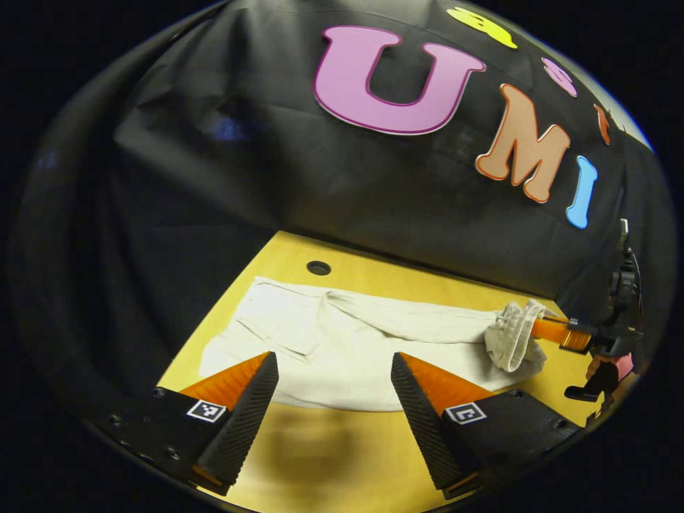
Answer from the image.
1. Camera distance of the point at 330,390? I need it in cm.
roughly 17.6 centimeters
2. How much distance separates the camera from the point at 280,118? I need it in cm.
roughly 20.3 centimeters
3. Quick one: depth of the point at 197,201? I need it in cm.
roughly 25.4 centimeters
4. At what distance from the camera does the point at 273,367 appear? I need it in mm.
roughly 123 millimeters
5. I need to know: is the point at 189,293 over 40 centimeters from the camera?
no
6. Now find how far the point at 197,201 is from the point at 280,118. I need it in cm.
roughly 16.3 centimeters
